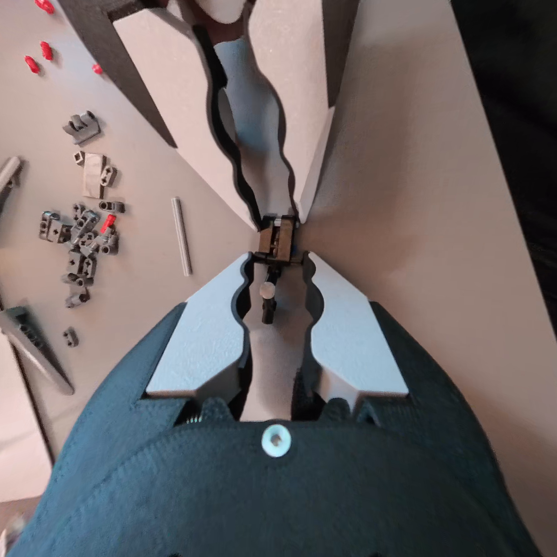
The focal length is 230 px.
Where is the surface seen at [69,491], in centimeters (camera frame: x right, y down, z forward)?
(-4.1, 4.1, 4.5)

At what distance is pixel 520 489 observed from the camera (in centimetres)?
14.2

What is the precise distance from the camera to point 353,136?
0.473 ft

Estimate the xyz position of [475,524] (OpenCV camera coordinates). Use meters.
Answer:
(0.033, 0.041, 0.039)

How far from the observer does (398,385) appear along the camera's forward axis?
0.064m

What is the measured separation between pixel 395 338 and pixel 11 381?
12.27 inches

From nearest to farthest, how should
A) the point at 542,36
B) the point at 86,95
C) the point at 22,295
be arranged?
the point at 542,36, the point at 86,95, the point at 22,295

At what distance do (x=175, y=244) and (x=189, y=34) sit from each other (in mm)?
118

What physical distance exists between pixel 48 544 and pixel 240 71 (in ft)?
0.703

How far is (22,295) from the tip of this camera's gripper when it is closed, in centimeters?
22.9

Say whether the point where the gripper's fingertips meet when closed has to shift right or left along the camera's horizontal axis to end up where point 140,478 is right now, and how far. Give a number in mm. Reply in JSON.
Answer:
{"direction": "left", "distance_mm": 26}

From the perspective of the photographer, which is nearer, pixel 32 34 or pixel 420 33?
pixel 420 33

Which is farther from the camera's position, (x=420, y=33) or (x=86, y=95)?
(x=86, y=95)

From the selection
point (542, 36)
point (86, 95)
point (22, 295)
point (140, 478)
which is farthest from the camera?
point (22, 295)

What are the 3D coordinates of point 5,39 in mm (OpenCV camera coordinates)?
(-218, -190, 186)

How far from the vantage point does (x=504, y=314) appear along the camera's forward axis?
136mm

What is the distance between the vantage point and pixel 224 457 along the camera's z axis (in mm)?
47

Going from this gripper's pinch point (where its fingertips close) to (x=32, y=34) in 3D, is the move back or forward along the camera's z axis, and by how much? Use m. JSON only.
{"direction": "forward", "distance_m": 0.030}

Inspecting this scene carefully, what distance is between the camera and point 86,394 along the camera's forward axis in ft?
0.645

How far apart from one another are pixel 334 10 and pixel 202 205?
0.121 meters

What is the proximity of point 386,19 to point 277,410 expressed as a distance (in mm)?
255

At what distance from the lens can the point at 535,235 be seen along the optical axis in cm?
15.7

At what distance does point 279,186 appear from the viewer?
0.155 metres

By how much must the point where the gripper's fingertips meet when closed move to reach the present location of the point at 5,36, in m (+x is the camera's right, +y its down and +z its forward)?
(-0.218, -0.177, 0.034)

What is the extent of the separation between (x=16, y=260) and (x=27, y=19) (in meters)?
0.189

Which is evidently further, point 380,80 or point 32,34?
point 32,34

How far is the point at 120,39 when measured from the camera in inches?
3.16
